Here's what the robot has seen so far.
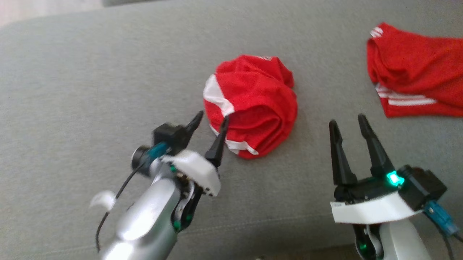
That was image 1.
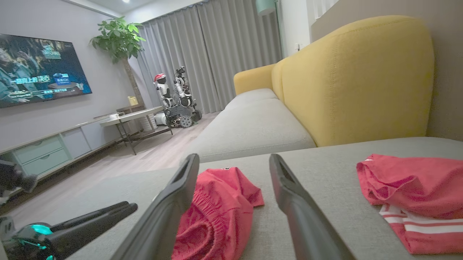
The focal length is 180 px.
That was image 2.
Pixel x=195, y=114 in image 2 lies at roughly 328.5 cm from the camera.
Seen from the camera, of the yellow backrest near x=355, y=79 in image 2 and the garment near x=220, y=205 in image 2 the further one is the yellow backrest.
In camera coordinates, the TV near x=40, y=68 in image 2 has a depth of 194.0 cm.
